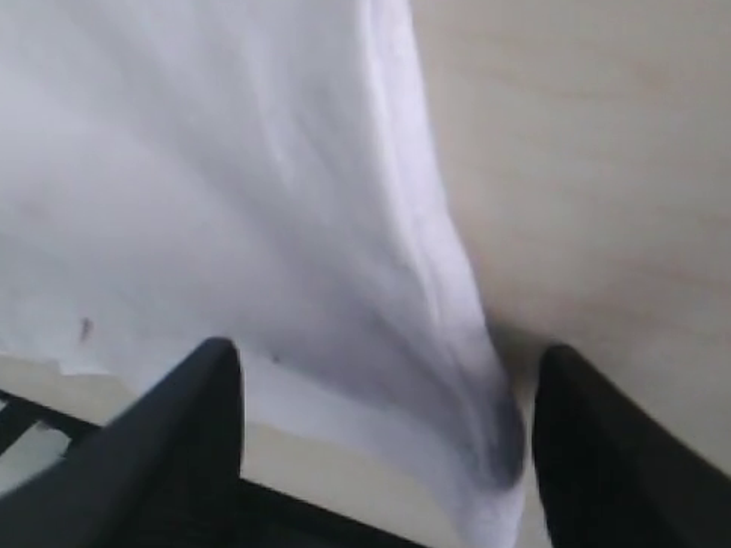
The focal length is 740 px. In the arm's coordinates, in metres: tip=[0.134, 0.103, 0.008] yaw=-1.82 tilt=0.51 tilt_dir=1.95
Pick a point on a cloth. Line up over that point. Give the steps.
Cloth: at (178, 153)
Going straight down, the gripper lands at: (428, 342)
Error right in the picture ≈ -0.051 m
Error up in the picture ≈ 0.022 m
Picture right, in the arm's axes = (cos(yaw), sin(yaw)) = (cos(-1.82), sin(-1.82)) = (-0.247, -0.969)
Picture up, in the arm's axes = (-sin(yaw), cos(yaw)) = (0.969, -0.247)
Move = error right × picture right + error up × picture up = -0.051 × (-0.247, -0.969) + 0.022 × (0.969, -0.247) = (0.034, 0.044) m
New position = tip + move = (0.134, 0.103) + (0.034, 0.044) = (0.168, 0.147) m
Distance to move = √(0.034² + 0.044²) = 0.056 m
Lined up before moving (within 0.02 m)? 0.056 ≥ 0.02, so no
